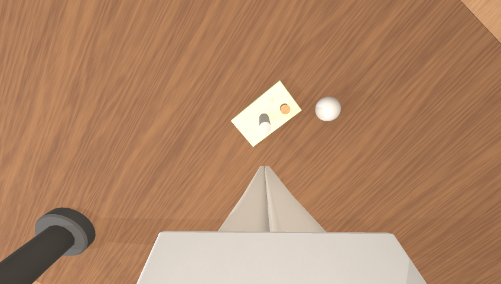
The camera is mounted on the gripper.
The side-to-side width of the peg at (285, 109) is 1.2 centimetres.
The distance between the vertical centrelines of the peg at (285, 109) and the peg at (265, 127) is 3.0 centimetres.
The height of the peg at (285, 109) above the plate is 1.0 centimetres.
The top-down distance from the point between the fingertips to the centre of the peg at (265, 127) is 1.5 centimetres.
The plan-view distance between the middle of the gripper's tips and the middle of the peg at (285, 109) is 4.1 centimetres.
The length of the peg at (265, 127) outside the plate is 5.2 centimetres.
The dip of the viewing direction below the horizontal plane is 71°.
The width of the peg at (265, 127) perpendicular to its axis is 1.3 centimetres.
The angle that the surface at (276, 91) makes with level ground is 0°.
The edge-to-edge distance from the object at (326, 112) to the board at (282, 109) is 1.7 centimetres.
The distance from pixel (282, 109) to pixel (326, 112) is 5.3 centimetres.
